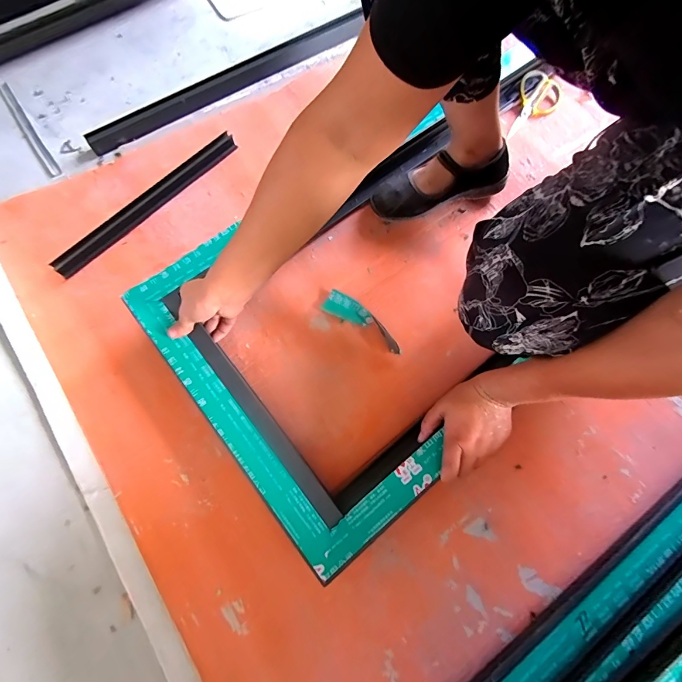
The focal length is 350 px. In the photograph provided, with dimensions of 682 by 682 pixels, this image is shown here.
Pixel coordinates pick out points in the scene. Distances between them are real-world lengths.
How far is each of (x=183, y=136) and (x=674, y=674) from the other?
98.4cm

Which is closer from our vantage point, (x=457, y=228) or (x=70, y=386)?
(x=70, y=386)

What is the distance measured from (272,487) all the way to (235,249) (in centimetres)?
30.0

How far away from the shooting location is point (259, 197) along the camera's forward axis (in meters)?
0.363

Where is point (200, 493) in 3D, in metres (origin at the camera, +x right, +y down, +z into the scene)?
(-0.204, 0.221, 0.505)

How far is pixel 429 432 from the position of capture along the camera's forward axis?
1.567ft

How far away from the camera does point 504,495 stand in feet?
1.657

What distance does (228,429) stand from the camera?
465mm

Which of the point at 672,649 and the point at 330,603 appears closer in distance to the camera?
the point at 672,649

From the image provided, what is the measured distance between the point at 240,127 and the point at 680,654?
924 mm

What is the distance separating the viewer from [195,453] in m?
0.522

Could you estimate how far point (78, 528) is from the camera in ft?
1.640

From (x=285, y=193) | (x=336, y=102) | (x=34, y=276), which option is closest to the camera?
(x=336, y=102)

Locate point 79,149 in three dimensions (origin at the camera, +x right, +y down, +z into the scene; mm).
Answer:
(-521, -382, 695)

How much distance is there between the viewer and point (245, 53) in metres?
0.759

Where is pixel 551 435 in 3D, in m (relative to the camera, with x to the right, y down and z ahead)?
(0.324, 0.145, 0.535)

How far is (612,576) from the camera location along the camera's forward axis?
438 mm

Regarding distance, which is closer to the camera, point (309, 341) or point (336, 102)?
point (336, 102)

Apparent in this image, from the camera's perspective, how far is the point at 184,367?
0.488m

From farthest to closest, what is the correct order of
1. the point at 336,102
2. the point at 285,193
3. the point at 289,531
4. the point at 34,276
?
the point at 34,276
the point at 289,531
the point at 285,193
the point at 336,102

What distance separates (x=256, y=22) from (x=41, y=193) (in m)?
0.605

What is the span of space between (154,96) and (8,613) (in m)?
0.934

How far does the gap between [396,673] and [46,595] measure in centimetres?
47.8
